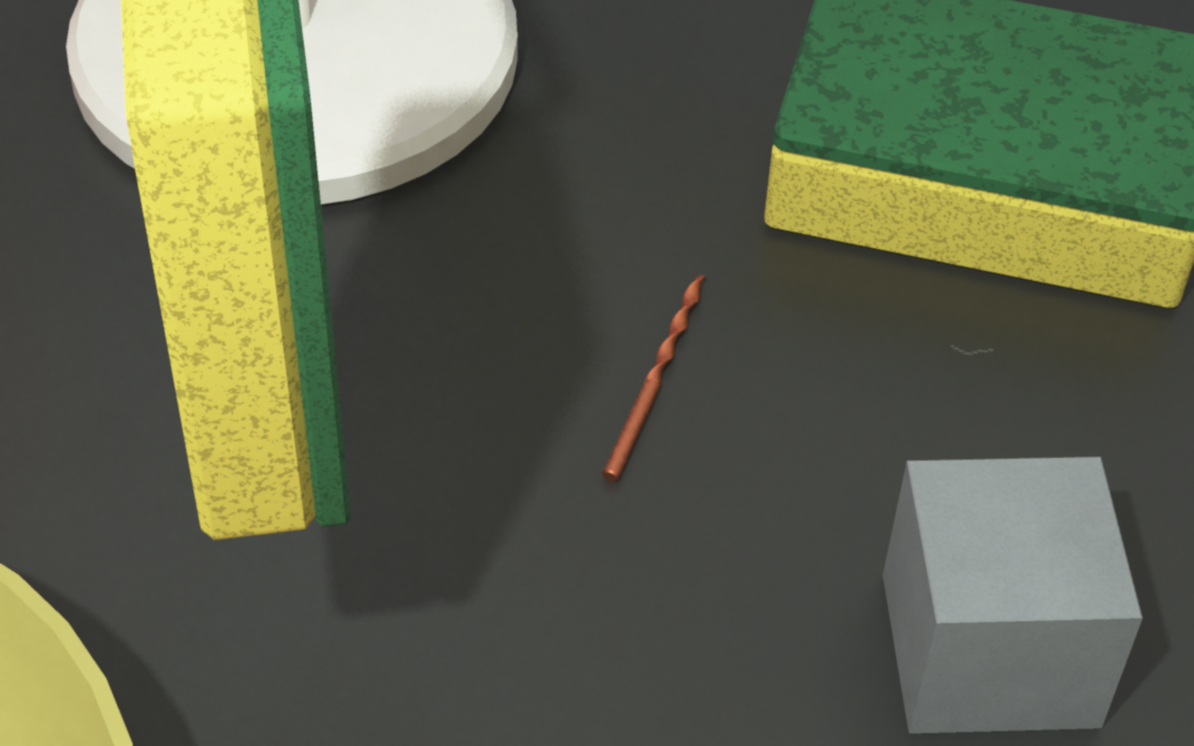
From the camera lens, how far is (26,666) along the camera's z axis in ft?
1.35

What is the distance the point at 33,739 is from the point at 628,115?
0.24m

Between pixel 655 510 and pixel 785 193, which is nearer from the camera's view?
pixel 655 510

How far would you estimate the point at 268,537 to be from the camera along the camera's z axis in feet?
1.58

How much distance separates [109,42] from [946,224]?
0.729 ft

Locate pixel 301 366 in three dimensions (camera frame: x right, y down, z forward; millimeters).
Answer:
(-47, -1, 345)

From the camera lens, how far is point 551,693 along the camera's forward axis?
1.501 ft

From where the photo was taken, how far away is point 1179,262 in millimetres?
522

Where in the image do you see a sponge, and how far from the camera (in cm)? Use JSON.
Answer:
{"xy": [239, 256], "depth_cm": 32.4}

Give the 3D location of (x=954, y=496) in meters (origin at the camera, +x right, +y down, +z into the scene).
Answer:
(0.073, 0.025, 0.443)

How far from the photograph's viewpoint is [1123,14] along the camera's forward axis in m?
0.61

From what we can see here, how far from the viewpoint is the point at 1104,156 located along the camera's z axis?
0.52 meters

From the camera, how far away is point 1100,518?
441 millimetres

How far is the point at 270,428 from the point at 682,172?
0.757 feet

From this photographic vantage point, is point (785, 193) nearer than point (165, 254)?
No

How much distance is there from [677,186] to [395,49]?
83 mm

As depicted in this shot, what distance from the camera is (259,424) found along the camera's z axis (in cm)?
35.3

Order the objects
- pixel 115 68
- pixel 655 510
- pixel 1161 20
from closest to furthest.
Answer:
pixel 655 510
pixel 115 68
pixel 1161 20
